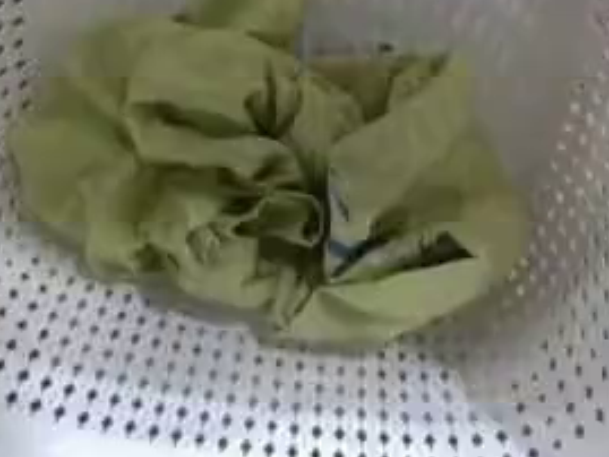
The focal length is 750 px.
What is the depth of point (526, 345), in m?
0.47
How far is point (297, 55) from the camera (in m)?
0.47
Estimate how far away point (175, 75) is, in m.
0.42
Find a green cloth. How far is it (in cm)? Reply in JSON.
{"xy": [272, 179], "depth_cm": 43.8}
